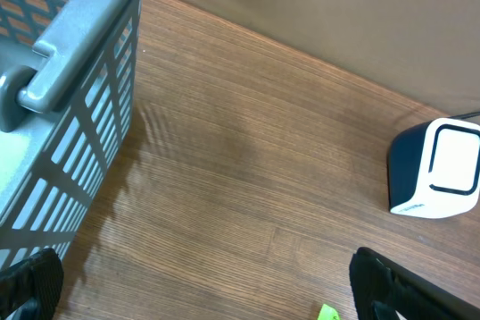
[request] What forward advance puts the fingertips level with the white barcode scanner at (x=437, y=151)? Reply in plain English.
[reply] The approach depth from the fingertips to the white barcode scanner at (x=437, y=151) is about 10.1 inches.
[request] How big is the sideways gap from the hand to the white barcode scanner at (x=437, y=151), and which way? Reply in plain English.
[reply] The left/right gap between the gripper fingers and the white barcode scanner at (x=437, y=151) measures 11.2 inches to the right.
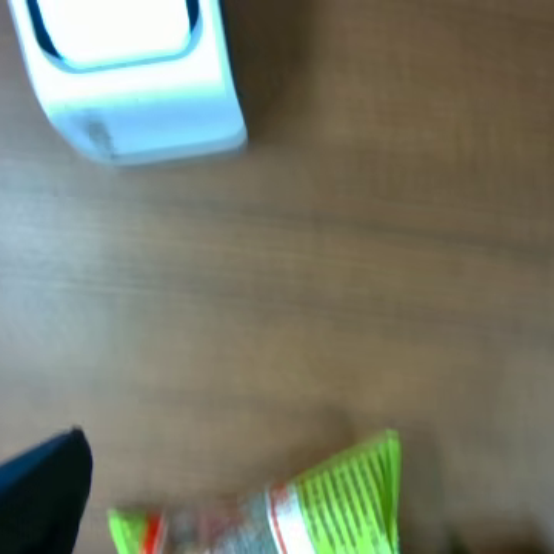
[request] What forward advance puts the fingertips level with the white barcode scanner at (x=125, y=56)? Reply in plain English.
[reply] The approach depth from the fingertips to the white barcode scanner at (x=125, y=56) is about 6.4 inches.
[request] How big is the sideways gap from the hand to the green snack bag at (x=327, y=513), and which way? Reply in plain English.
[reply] The left/right gap between the gripper fingers and the green snack bag at (x=327, y=513) measures 0.1 inches to the left.
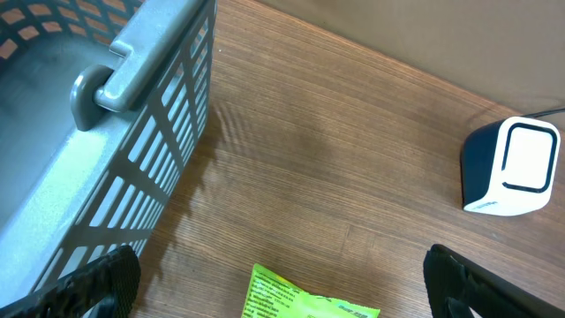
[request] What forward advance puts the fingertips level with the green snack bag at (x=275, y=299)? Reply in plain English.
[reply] The approach depth from the fingertips to the green snack bag at (x=275, y=299) is about 5.5 inches.
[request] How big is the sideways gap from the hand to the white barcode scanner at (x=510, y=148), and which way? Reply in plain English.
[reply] The left/right gap between the gripper fingers and the white barcode scanner at (x=510, y=148) measures 11.2 inches to the right.
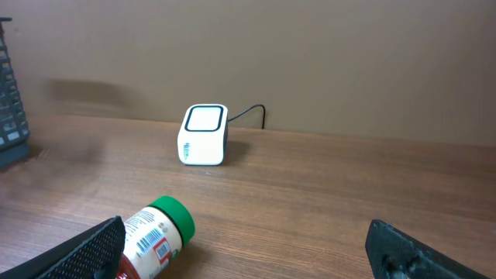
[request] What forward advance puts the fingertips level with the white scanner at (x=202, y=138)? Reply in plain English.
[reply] The approach depth from the fingertips to the white scanner at (x=202, y=138) is about 14.2 inches.
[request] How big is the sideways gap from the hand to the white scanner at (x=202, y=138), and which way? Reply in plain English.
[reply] The left/right gap between the gripper fingers and the white scanner at (x=202, y=138) measures 3.3 inches to the left.
